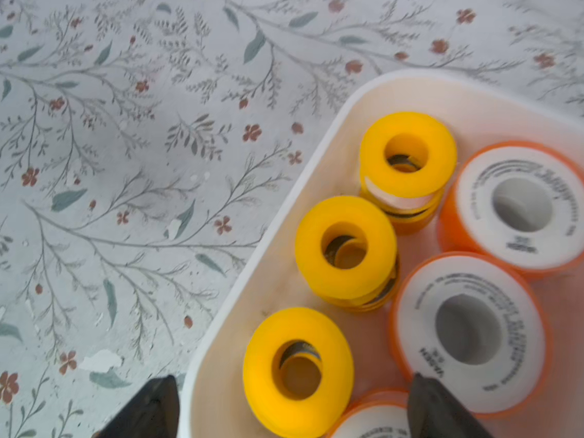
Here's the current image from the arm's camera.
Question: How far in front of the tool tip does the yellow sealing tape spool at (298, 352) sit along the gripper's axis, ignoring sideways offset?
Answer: 0.088 m

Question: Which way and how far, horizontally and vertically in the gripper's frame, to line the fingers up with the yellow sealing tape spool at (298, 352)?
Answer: 0.003 m to the right, 0.082 m down

